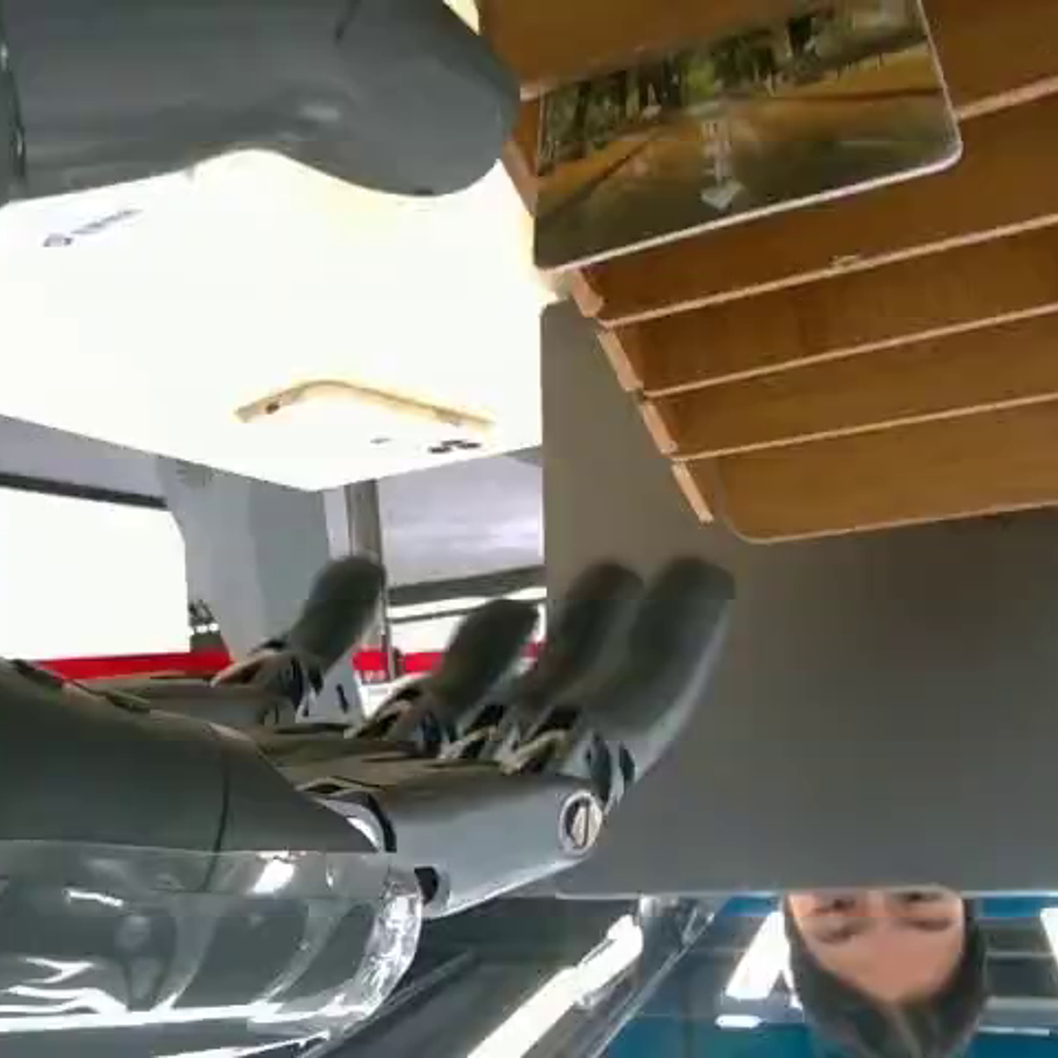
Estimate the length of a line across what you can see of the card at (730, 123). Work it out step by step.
Physical size ≈ 5.0 cm
Edge pixels: (537, 175), (938, 69)
Apparent size = √((938 - 537)² + (175 - 69)²) = 415 px
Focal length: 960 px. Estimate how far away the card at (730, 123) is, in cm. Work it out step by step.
Depth = focal length · physical size / apparent size = 960 · 5.0 / 415 = 11.6 cm
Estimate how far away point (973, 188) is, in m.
0.153
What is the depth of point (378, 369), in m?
0.477
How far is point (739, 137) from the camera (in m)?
0.116
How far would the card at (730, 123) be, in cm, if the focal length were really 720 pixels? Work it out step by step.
Depth = focal length · physical size / apparent size = 720 · 5.0 / 415 = 8.7 cm
